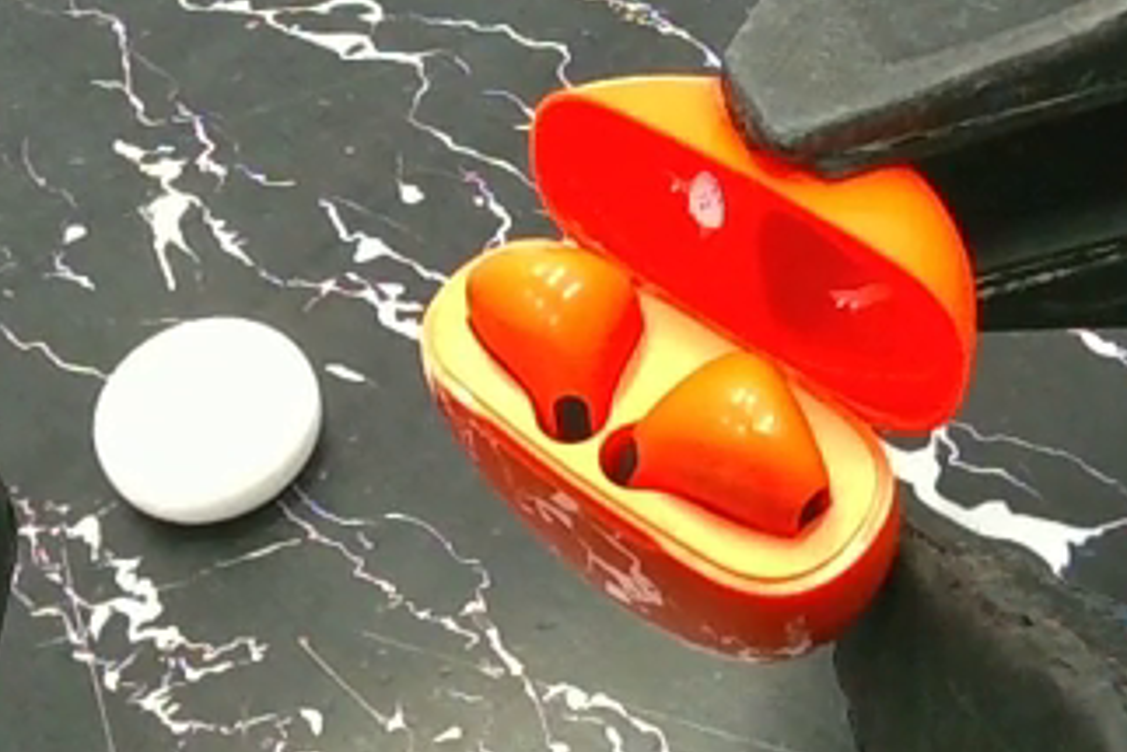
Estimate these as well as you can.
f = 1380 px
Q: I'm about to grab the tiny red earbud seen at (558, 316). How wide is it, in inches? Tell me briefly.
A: Around 0.6 inches across.
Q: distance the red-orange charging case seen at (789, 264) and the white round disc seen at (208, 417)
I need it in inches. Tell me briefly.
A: Around 7.6 inches.
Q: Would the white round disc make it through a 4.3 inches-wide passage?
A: Yes.
